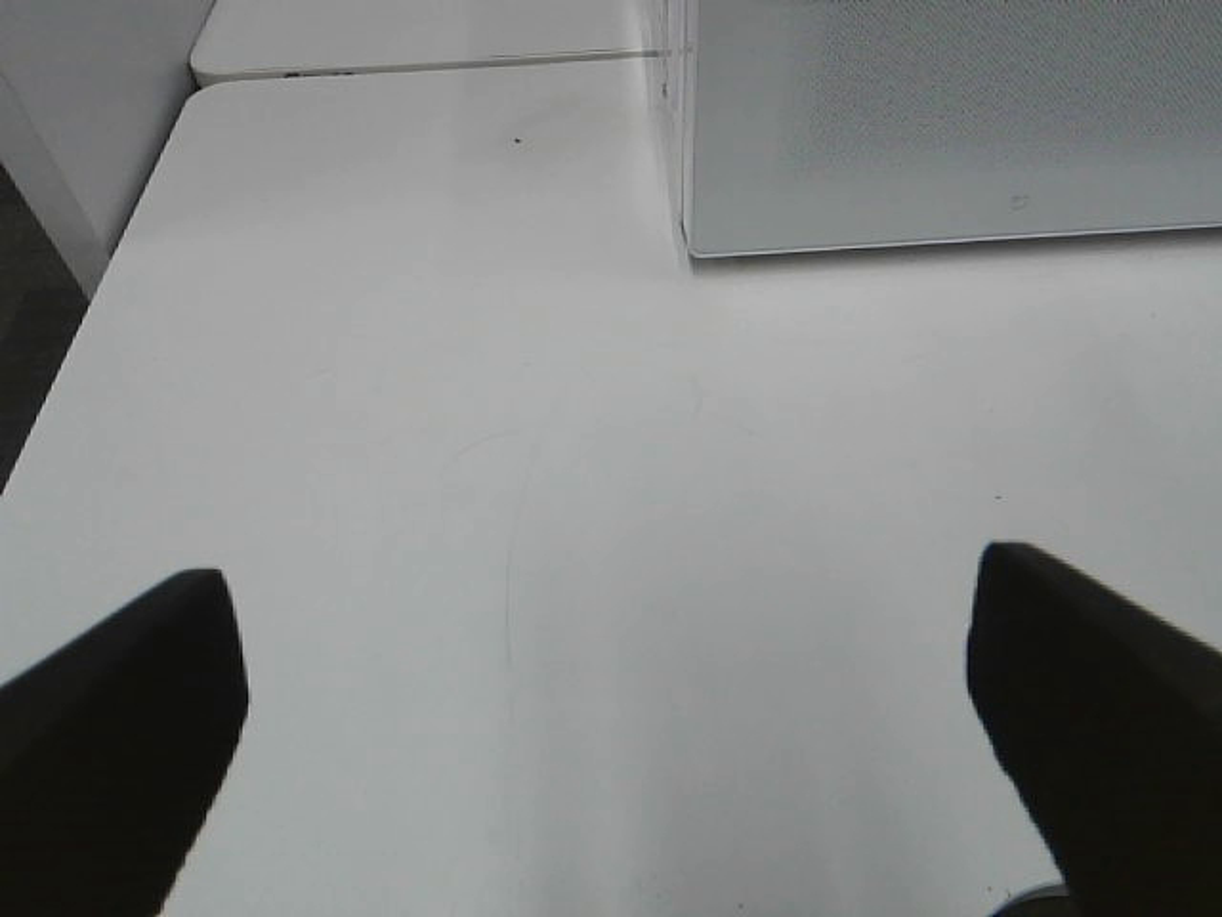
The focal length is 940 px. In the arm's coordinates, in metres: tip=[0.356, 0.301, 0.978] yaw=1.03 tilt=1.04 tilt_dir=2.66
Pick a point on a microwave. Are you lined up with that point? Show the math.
Microwave: pixel (825, 123)
Where the gripper would land if lowered vertically: below the image
Error right in the image ≈ 0.096 m
Error up in the image ≈ 0.353 m
Image right, in the arm's axes = (cos(yaw), sin(yaw)) = (cos(1.03), sin(1.03)) = (0.515, 0.857)
Image up, in the arm's axes = (-sin(yaw), cos(yaw)) = (-0.857, 0.515)
Move = error right · image right + error up · image up = 0.096 · (0.515, 0.857) + 0.353 · (-0.857, 0.515) = (-0.253, 0.264) m
Goal = tip + move = (0.356, 0.301) + (-0.253, 0.264) = (0.103, 0.565) m
Length of the move = √((-0.253)² + 0.264²) = 0.366 m
Lined up (within 0.02 m)? 0.366 ≥ 0.02, so no
